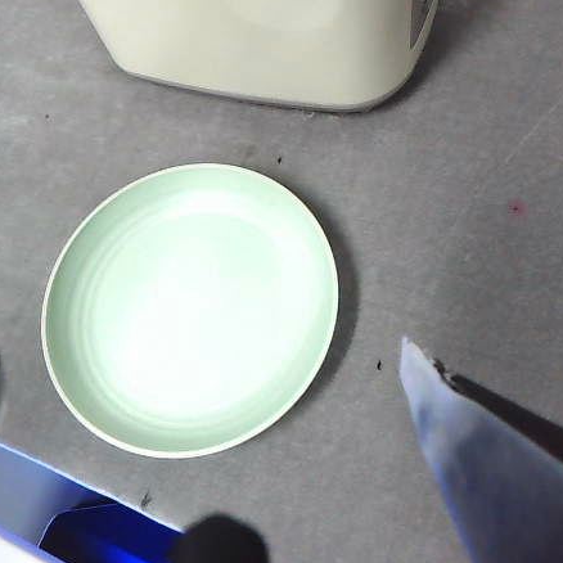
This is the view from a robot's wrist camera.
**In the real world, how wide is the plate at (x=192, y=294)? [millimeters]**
Edge to edge, the plate at (x=192, y=294) spans 196 mm.

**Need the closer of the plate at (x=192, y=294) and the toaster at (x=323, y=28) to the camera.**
Of the toaster at (x=323, y=28) and the plate at (x=192, y=294), the one nearer the lens is the toaster.

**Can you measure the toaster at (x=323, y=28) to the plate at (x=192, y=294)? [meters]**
Going straight from the toaster at (x=323, y=28) to the plate at (x=192, y=294) covers 0.186 m.

